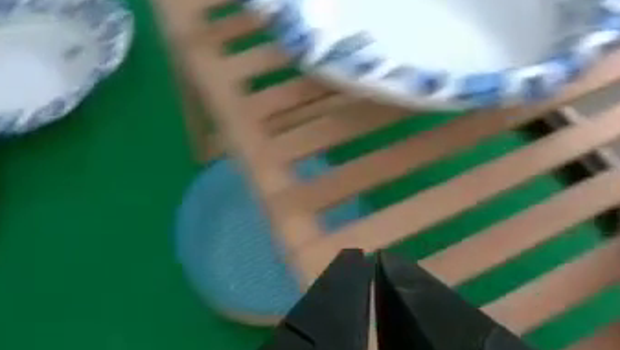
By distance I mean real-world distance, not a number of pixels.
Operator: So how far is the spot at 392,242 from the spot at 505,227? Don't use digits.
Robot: Forty-seven millimetres
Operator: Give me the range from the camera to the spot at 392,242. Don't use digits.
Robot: Two hundred forty-three millimetres
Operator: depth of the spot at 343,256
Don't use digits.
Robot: One hundred two millimetres
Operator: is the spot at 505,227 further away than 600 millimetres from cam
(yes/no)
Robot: No
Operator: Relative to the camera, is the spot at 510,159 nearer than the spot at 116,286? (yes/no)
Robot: Yes
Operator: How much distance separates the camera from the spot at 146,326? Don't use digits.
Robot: Three hundred ninety-nine millimetres
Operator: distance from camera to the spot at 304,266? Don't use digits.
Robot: Two hundred thirty-six millimetres
